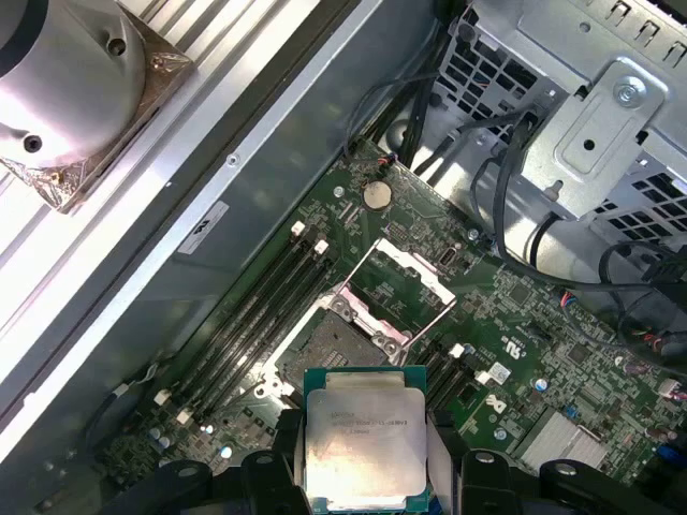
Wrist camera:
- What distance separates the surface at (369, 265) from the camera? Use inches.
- 12.0 inches
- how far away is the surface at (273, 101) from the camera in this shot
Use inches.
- 6.3 inches
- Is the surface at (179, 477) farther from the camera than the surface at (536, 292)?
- no
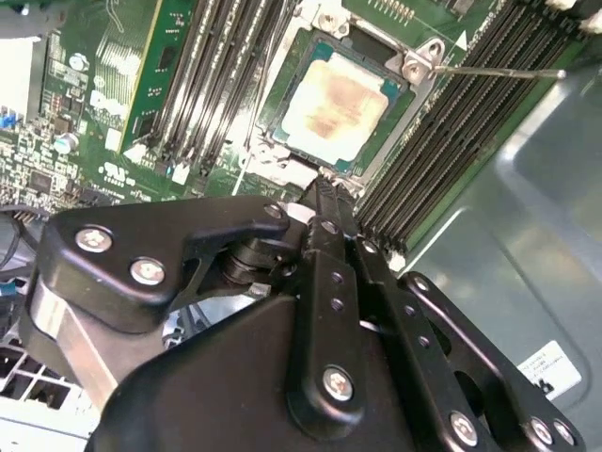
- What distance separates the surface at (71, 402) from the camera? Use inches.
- 8.7 inches
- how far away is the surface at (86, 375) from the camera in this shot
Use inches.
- 2.6 inches
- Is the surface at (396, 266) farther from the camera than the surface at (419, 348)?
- yes
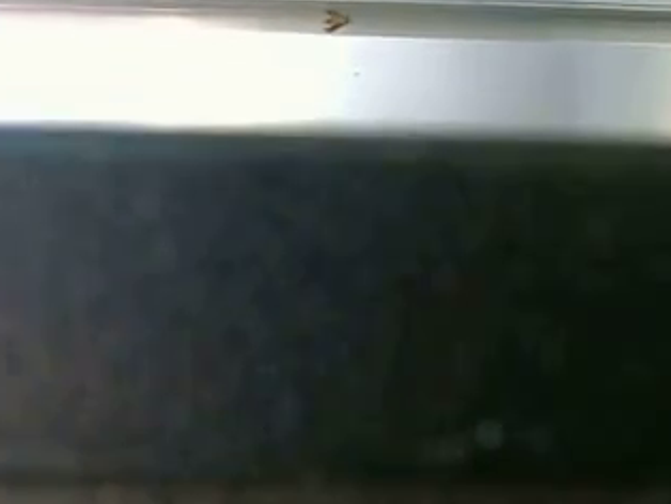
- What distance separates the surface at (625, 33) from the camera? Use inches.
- 8.0 inches
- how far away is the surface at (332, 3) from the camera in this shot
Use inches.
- 8.2 inches
